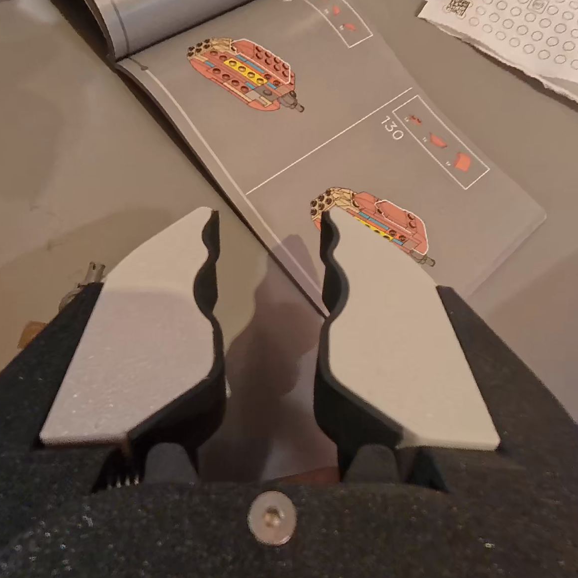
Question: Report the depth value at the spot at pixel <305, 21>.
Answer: 193 millimetres

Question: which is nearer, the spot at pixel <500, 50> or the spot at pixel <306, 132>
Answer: the spot at pixel <306, 132>

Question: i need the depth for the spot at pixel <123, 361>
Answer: 75 millimetres

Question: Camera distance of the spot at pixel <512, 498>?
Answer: 61 millimetres

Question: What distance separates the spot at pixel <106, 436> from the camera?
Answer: 64 millimetres

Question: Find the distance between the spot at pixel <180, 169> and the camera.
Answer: 174 millimetres

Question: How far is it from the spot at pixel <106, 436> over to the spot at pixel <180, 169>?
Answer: 136 millimetres

